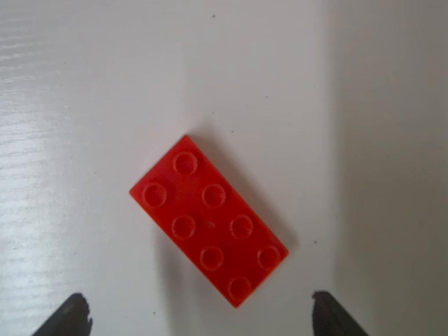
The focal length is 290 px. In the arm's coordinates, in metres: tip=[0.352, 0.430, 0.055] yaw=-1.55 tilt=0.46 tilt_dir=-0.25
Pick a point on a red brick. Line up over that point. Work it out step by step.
Red brick: pixel (209, 220)
Going straight down, the gripper lands at: (184, 261)
Error right in the image ~ 0.007 m
Error up in the image ~ 0.023 m
Image right, in the arm's axes = (cos(yaw), sin(yaw)) = (cos(-1.55), sin(-1.55)) = (0.021, -1.000)
Image up, in the arm's axes = (-sin(yaw), cos(yaw)) = (1.000, 0.021)
Move = error right * image right + error up * image up = 0.007 * (0.021, -1.000) + 0.023 * (1.000, 0.021) = (0.023, -0.007) m
Target = tip + move = (0.352, 0.430) + (0.023, -0.007) = (0.375, 0.423) m
Length of the move = sqrt(0.023**2 + (-0.007)**2) = 0.024 m
Lined up before moving (within 0.02 m)? 0.024 >= 0.02, so no
